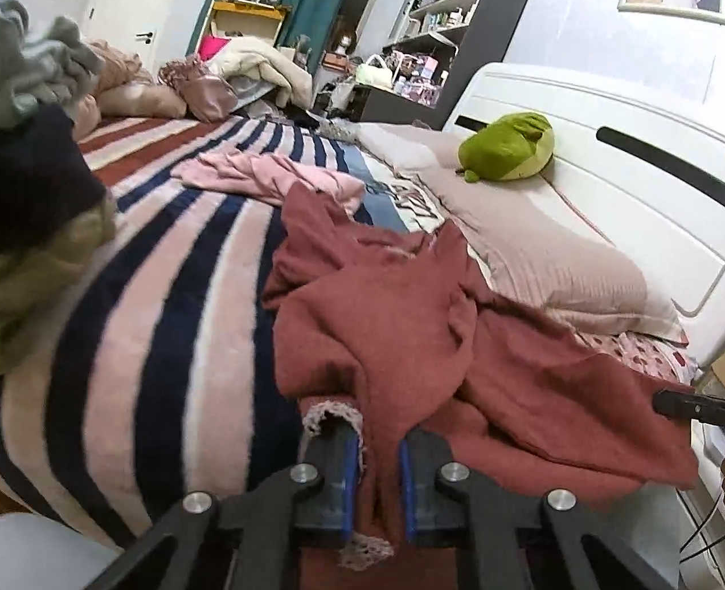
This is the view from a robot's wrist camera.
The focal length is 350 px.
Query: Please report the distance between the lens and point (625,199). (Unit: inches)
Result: 26.7 in
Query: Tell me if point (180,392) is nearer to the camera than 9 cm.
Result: No
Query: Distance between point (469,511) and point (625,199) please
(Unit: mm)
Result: 936 mm
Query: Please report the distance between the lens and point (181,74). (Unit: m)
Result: 0.825 m
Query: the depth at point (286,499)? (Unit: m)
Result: 0.068 m
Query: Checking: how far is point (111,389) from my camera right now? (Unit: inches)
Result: 6.4 in
